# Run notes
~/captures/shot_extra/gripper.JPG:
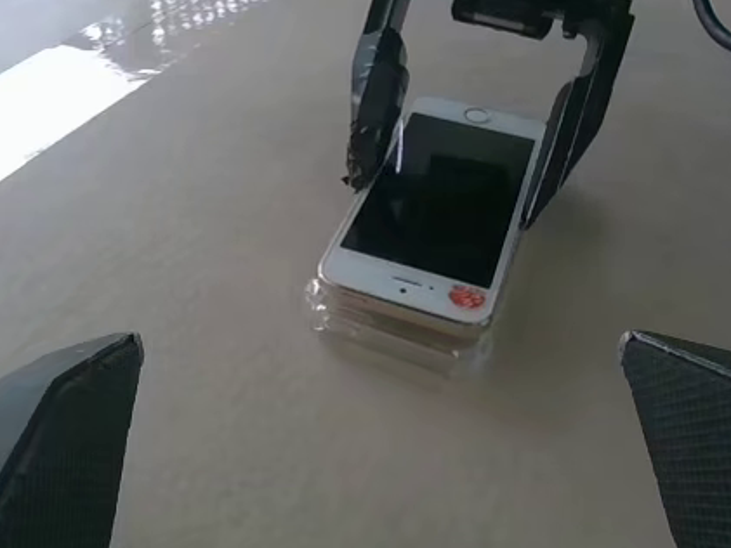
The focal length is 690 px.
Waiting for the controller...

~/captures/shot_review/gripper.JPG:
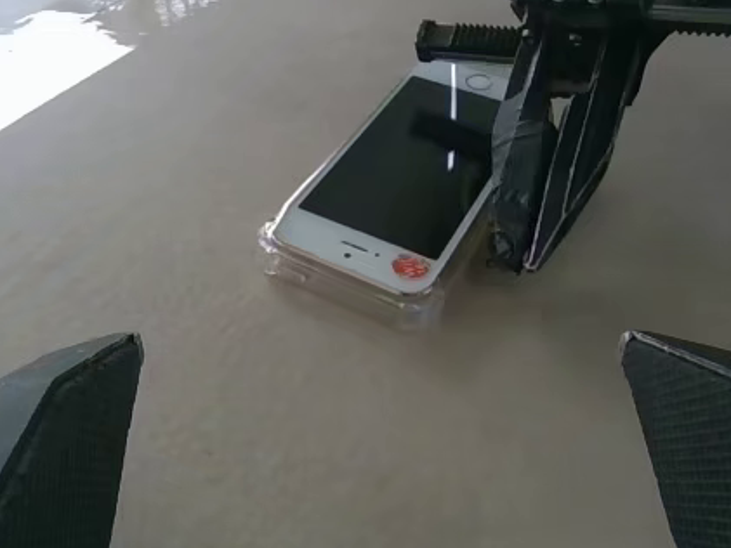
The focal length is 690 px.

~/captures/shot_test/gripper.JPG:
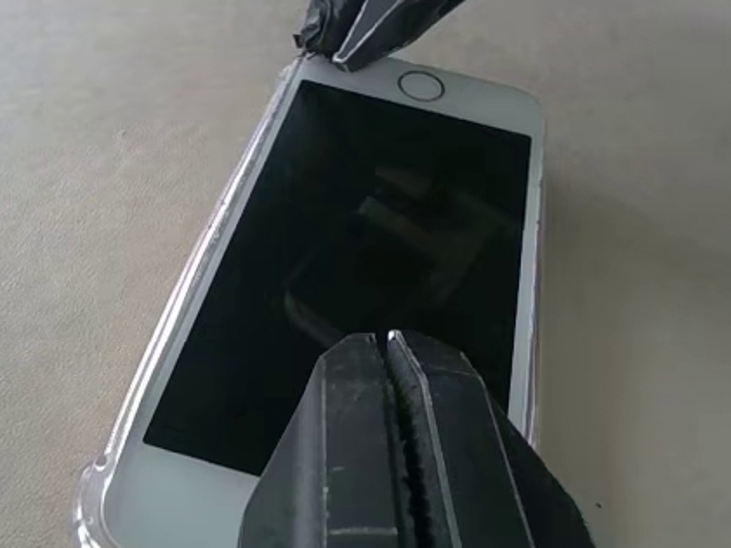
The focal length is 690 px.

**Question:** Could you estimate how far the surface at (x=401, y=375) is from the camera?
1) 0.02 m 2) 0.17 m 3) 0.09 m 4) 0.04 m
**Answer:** 3) 0.09 m

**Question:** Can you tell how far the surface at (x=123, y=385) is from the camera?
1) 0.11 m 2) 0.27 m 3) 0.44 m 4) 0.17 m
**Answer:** 1) 0.11 m

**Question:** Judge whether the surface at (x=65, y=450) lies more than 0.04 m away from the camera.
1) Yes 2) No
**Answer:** 1) Yes

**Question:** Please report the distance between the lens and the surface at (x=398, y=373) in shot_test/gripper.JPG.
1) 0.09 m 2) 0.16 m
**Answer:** 1) 0.09 m

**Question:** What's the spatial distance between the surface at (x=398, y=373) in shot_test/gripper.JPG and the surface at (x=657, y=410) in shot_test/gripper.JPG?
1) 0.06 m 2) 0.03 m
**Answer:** 1) 0.06 m

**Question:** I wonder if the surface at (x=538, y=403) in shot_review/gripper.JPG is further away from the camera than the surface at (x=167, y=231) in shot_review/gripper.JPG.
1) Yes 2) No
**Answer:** 2) No

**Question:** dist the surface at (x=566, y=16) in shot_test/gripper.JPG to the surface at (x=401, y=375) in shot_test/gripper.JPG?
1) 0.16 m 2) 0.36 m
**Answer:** 1) 0.16 m

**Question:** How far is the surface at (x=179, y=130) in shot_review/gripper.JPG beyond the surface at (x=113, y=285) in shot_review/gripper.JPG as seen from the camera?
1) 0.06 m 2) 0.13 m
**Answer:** 1) 0.06 m

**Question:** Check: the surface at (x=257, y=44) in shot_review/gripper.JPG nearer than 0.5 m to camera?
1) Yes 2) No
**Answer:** 1) Yes

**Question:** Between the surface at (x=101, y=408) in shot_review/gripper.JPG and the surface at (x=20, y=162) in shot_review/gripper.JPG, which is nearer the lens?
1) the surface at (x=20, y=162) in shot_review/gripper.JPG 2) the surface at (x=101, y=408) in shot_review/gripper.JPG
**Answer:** 2) the surface at (x=101, y=408) in shot_review/gripper.JPG

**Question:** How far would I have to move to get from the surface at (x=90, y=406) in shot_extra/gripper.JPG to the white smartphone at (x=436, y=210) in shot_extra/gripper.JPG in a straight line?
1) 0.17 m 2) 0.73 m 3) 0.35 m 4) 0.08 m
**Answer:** 1) 0.17 m

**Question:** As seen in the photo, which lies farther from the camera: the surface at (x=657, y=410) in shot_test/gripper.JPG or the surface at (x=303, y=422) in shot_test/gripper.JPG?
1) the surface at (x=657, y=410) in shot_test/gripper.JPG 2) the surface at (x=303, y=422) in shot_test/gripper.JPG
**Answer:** 1) the surface at (x=657, y=410) in shot_test/gripper.JPG

